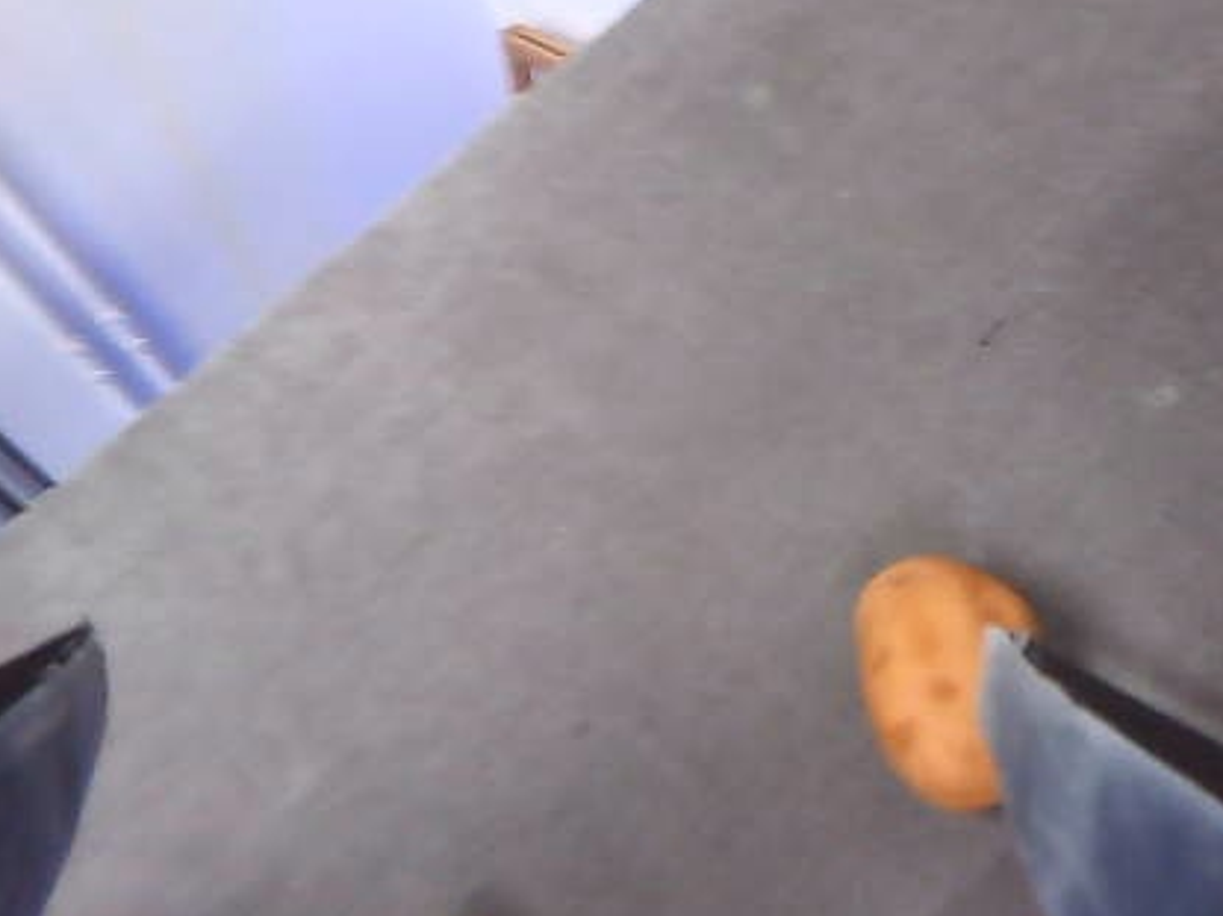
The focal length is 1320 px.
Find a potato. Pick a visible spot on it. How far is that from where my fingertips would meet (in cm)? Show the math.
Where the fingertips would meet: at (564, 661), depth ≈ 13.4 cm
Potato: at (932, 678), depth ≈ 43.7 cm
Forward = object depth − fingertip depth = 43.7 − 13.4 = 30.3 cm
Right of the fingertips ≈ 12.1 cm
Down from the fingertips ≈ 6.4 cm
Straight-line distance = √(forward² + right² + down²) = √(30.3² + 12.1² + 6.4²) = 33.2 cm
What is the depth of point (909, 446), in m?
0.546
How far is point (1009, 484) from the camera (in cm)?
52.0
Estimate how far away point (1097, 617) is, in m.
0.478
